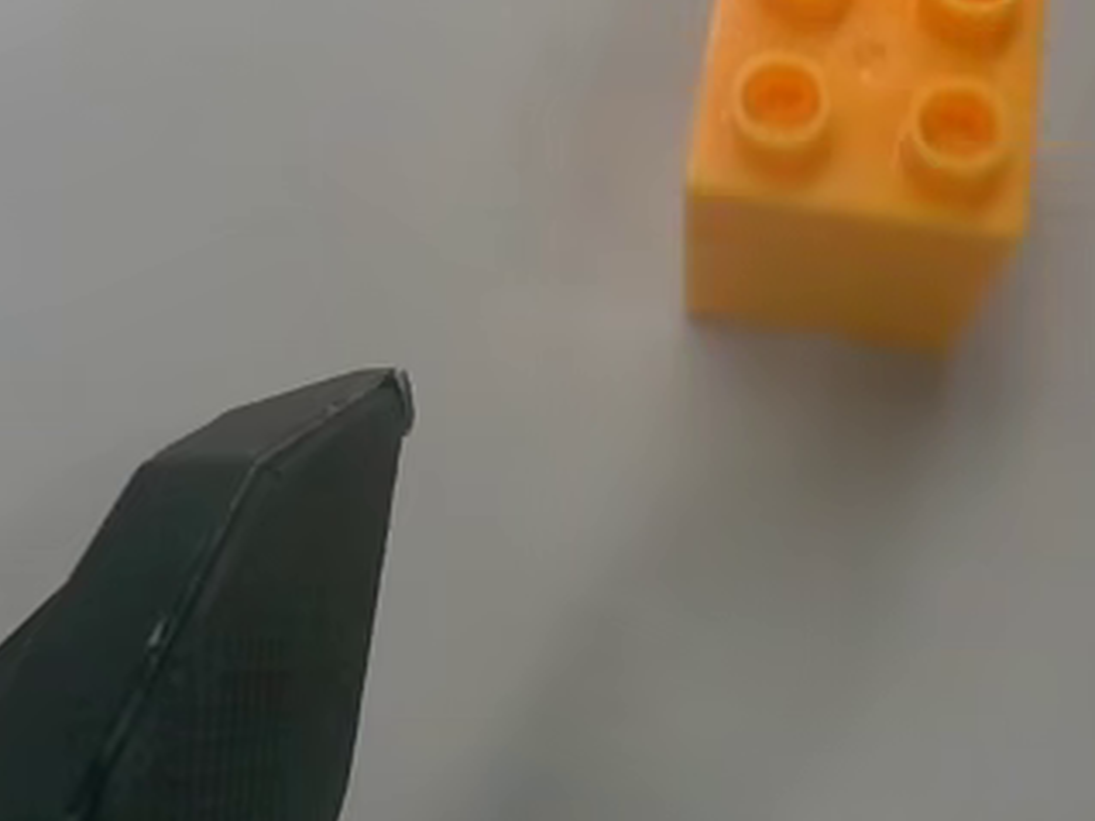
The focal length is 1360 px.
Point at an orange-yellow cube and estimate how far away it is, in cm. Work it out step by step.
Position in the image: (859, 163)
Endpoints: (699, 106), (1035, 152)
Size in the image = √((1035 - 699)² + (152 - 106)²) = 339 px
True size ≈ 3.0 cm
Distance from the camera = focal length × true size / size in the image = 1360 × 3.0 / 339 = 12.0 cm
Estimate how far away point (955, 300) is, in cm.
13.5
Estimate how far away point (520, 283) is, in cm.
15.2
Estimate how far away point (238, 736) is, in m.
0.067
